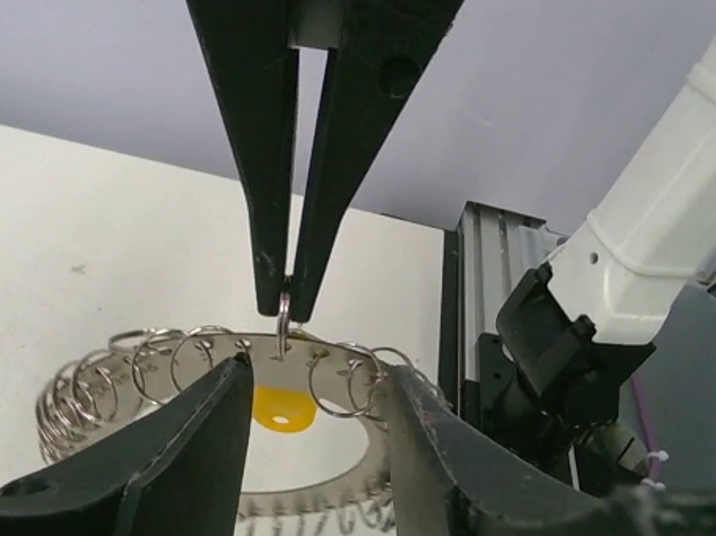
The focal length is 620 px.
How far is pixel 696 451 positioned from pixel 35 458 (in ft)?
1.665

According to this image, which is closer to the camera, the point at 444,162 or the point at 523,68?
the point at 523,68

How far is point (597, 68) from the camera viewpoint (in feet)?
1.964

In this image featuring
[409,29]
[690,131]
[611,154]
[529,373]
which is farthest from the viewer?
[611,154]

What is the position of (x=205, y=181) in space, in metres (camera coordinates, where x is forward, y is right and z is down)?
(0.648, -0.160, -0.090)

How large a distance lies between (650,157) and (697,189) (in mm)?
31

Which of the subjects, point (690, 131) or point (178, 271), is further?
point (178, 271)

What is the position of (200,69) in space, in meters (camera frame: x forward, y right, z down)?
(0.645, -0.163, -0.204)

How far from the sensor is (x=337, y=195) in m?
0.144

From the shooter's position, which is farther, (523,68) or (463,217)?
(463,217)

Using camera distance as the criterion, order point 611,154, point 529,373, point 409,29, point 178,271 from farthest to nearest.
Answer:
1. point 611,154
2. point 178,271
3. point 529,373
4. point 409,29

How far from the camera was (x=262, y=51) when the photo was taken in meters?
0.119

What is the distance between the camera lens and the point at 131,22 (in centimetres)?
62.2

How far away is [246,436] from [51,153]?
0.591 metres

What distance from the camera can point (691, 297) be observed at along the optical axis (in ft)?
2.215

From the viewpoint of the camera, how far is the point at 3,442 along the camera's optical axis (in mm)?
388

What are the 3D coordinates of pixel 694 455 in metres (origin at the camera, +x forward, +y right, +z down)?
(0.509, 0.278, 0.155)

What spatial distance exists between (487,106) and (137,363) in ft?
1.743

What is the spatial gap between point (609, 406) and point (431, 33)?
339 millimetres

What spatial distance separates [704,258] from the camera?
0.344 metres

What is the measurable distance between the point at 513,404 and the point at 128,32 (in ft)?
1.694

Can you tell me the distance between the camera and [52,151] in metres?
0.630

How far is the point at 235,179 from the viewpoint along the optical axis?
0.661m
